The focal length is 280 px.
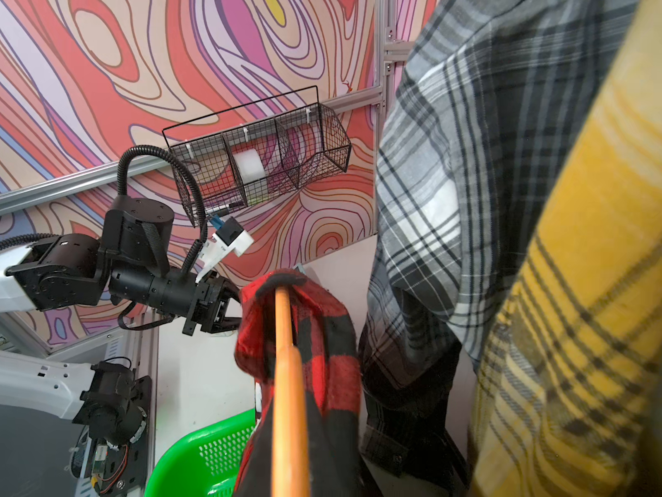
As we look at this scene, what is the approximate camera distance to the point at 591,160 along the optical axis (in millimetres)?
95

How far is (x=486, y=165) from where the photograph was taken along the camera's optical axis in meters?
0.167

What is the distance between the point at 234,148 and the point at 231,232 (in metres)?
0.328

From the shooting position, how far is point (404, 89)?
18.2 centimetres

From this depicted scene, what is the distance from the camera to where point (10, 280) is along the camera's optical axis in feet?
0.857

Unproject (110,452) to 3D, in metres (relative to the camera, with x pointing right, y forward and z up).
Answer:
(-0.397, 0.453, -0.343)

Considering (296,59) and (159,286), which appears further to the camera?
(296,59)

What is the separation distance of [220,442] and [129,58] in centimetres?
64.6

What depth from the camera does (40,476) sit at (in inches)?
17.00

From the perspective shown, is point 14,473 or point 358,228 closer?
point 14,473

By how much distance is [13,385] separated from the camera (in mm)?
338

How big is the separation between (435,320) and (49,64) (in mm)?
699

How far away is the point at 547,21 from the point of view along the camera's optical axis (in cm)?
15.1

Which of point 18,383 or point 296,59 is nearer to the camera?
point 18,383

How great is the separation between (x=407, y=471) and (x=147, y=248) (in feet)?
1.572

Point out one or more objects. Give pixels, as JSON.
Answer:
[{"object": "orange hanger", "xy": [287, 387]}]

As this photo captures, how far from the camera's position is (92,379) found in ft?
1.341

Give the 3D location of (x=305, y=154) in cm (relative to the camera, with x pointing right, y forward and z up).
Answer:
(-7.1, 72.1, 22.8)
